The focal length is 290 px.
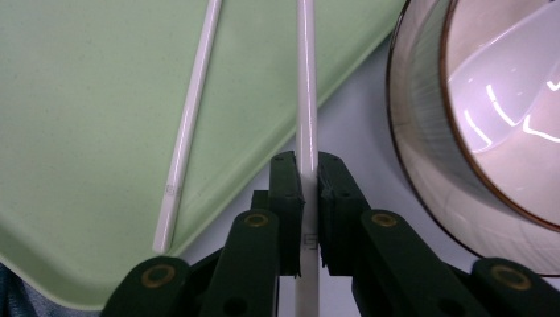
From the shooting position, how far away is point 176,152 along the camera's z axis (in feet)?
0.488

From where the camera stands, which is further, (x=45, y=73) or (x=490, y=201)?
(x=45, y=73)

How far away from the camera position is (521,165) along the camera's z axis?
0.146m

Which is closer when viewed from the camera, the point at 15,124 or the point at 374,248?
the point at 374,248

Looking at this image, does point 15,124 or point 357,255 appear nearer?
point 357,255

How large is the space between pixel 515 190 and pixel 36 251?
241mm

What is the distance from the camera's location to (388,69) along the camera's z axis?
0.131 m

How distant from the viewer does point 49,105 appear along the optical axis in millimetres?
145

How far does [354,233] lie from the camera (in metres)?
0.076

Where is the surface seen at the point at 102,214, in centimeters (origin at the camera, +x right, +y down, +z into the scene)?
(-9.2, 2.9, 14.8)

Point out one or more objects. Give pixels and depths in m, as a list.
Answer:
- bowl wall (423, 132): 0.117 m

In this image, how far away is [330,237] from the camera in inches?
3.04

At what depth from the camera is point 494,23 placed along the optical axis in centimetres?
12.5

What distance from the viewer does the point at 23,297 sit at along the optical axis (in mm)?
142

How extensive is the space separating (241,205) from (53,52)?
123 mm

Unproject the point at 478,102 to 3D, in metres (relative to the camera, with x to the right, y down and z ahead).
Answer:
(0.095, -0.027, 0.137)

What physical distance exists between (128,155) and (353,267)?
0.410 ft

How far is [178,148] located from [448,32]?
12.6 cm
